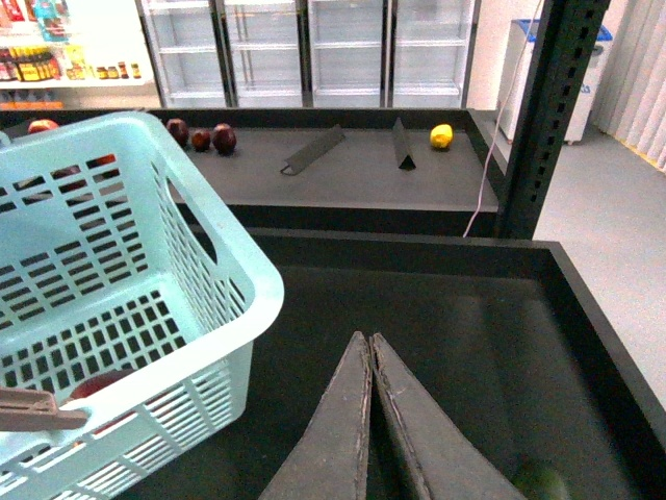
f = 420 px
Operator: The yellow fruit at (442, 136) — depth (cm)? Roughly is fine. Use a full sentence.
Robot: The yellow fruit at (442, 136) is at a depth of 128 cm.
Operator: The black post at (546, 116) — depth (cm)? Roughly is fine. Use a full sentence.
Robot: The black post at (546, 116) is at a depth of 64 cm.
Operator: The spot at pixel (570, 334) — depth (cm)? Roughly is fine. Use a full sentence.
Robot: The spot at pixel (570, 334) is at a depth of 62 cm.
Operator: The spot at pixel (259, 303) — depth (cm)? Roughly is fine. Use a full sentence.
Robot: The spot at pixel (259, 303) is at a depth of 25 cm.
Operator: The spot at pixel (107, 182) — depth (cm)? Roughly is fine. Use a full sentence.
Robot: The spot at pixel (107, 182) is at a depth of 40 cm.
